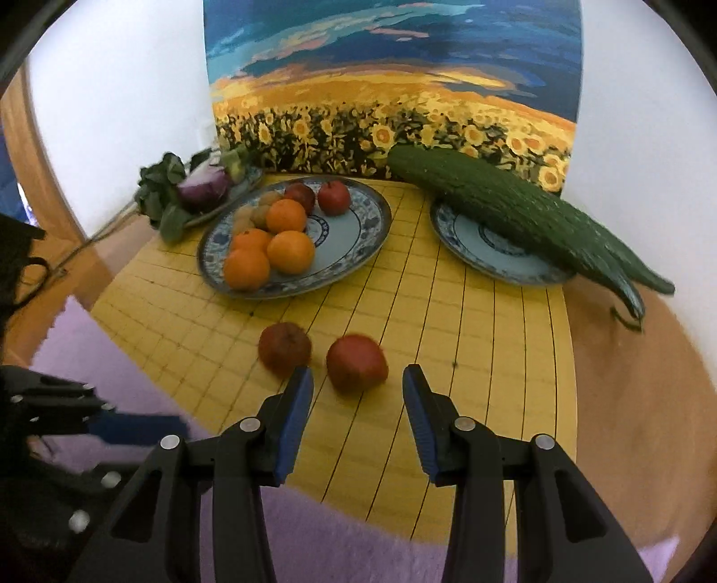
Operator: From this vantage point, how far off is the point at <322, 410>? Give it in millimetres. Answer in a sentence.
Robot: From the viewpoint of this photo, the point at <322, 410> is 143 millimeters away.
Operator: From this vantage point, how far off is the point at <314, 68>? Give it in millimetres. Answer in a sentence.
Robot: From the viewpoint of this photo, the point at <314, 68> is 239 millimeters away.
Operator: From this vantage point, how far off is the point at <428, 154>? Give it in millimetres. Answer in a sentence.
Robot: From the viewpoint of this photo, the point at <428, 154> is 230 millimeters away.
